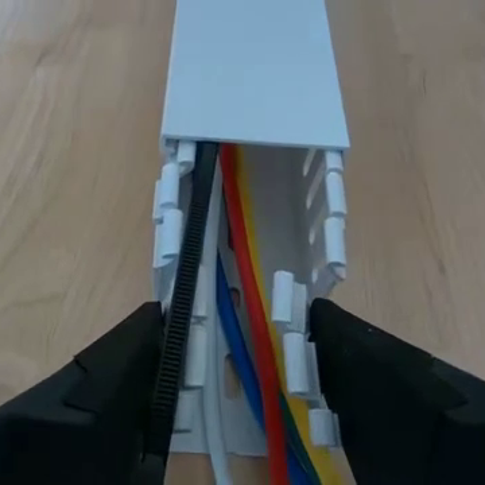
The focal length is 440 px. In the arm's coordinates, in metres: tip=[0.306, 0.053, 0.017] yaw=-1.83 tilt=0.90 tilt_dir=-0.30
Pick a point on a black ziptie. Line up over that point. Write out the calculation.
Black ziptie: at (189, 256)
Where the gripper would land: (238, 343)
Offset right in the picture ≈ -0.014 m
Offset up in the picture ≈ 0.010 m
Picture right, in the arm's axes = (cos(yaw), sin(yaw)) = (cos(-1.83), sin(-1.83)) = (-0.256, -0.967)
Picture up, in the arm's axes = (-sin(yaw), cos(yaw)) = (0.967, -0.256)
Move = offset right × picture right + offset up × picture up = -0.014 × (-0.256, -0.967) + 0.010 × (0.967, -0.256) = (0.013, 0.011) m
Goal = tip + move = (0.306, 0.053) + (0.013, 0.011) = (0.319, 0.064) m
Distance to move = √(0.013² + 0.011²) = 0.017 m
Lined up before the move (within 0.02 m)? 0.017 < 0.02, so yes
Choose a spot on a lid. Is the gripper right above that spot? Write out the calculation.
Lid: at (255, 68)
Where the gripper would land: (238, 343)
Offset right in the picture ≈ 0.003 m
Offset up in the picture ≈ 0.066 m
Picture right, in the arm's axes = (cos(yaw), sin(yaw)) = (cos(-1.83), sin(-1.83)) = (-0.256, -0.967)
Picture up, in the arm's axes = (-sin(yaw), cos(yaw)) = (0.967, -0.256)
Move = offset right × picture right + offset up × picture up = 0.003 × (-0.256, -0.967) + 0.066 × (0.967, -0.256) = (0.063, -0.020) m
Goal = tip + move = (0.306, 0.053) + (0.063, -0.020) = (0.369, 0.033) m
Distance to move = √(0.063² + (-0.020)²) = 0.066 m
Lined up (within 0.02 m)? 0.066 ≥ 0.02, so no
